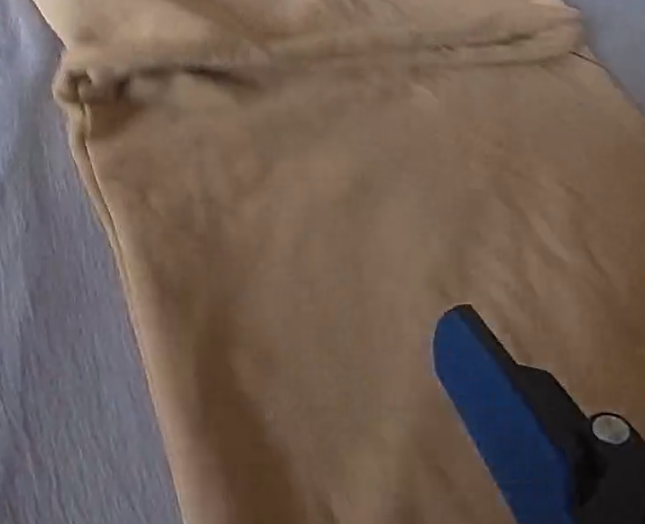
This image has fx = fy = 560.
Could you tell me how far apart the surface at x=459, y=11 and the surface at x=253, y=516 really are in m?
0.39 meters
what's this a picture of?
a tan cloth item, folded or bunched near the top, lies on a grey-blue surface with a blue and black gripper finger over it.
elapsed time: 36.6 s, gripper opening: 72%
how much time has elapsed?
36.6 s
Estimate the true distance between the surface at x=252, y=165 and the tan garment @ x=371, y=219. Report lengths in m.
0.06 meters
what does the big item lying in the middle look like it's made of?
it looks like soft fabric, maybe cotton.
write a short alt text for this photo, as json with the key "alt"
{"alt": "a tan piece of clothing on a greyish surface, with a blue and black gripper finger at the lower right"}
